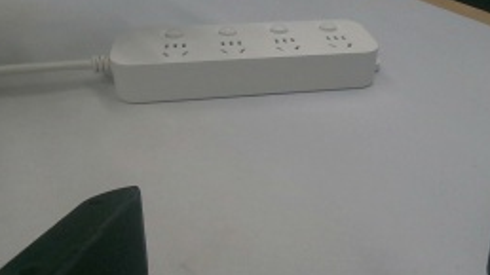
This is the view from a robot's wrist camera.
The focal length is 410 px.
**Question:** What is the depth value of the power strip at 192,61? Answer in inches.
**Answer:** It's roughly 11.4 in from the lens.

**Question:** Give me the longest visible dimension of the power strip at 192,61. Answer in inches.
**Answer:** It's about 7.7 in long.

